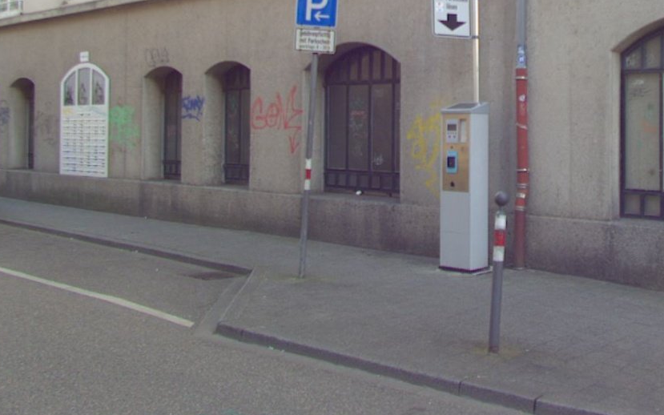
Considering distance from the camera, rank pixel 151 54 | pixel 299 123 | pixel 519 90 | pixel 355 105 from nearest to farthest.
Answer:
1. pixel 519 90
2. pixel 299 123
3. pixel 355 105
4. pixel 151 54

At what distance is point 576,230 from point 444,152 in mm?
1784

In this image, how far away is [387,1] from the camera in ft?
30.6

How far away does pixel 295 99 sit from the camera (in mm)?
10631

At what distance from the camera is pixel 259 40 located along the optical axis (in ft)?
36.5

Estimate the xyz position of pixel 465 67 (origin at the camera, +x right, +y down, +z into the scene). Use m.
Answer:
(1.43, -1.44, 8.36)

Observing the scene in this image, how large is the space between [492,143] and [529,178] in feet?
1.69

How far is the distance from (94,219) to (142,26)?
313cm

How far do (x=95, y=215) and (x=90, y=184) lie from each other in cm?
61

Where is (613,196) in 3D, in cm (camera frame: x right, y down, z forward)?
(269, -8, 742)

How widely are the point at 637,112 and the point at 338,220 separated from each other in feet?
13.2

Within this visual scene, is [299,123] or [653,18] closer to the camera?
[653,18]

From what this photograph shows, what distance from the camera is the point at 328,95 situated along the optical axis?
10802mm

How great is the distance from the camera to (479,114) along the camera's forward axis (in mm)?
7854

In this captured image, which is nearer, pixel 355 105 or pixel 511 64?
pixel 511 64

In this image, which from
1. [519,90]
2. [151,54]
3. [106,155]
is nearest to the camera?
[519,90]

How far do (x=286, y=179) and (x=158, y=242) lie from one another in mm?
1874

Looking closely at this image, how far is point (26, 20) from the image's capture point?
52.8 feet

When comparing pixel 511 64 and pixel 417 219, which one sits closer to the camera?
pixel 511 64

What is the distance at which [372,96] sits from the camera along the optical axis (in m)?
10.1

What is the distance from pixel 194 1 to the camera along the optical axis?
12.2m

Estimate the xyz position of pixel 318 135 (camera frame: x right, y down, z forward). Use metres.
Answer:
(-0.16, -0.93, 10.71)

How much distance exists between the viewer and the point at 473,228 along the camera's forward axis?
25.7 ft
